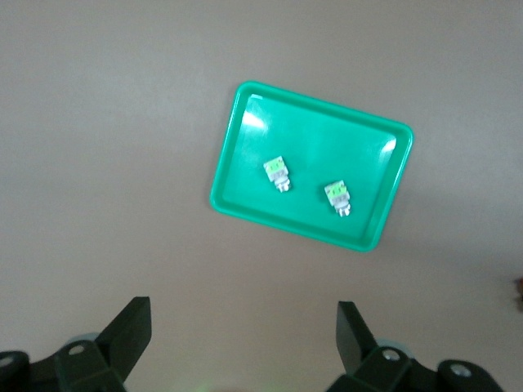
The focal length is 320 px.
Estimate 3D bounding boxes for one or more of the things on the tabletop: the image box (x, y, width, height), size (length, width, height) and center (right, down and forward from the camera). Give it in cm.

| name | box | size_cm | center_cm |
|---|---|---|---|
| green plastic tray | [210, 82, 203, 170] | [33.4, 25.3, 2.5] | [9.0, -5.2, 60.7] |

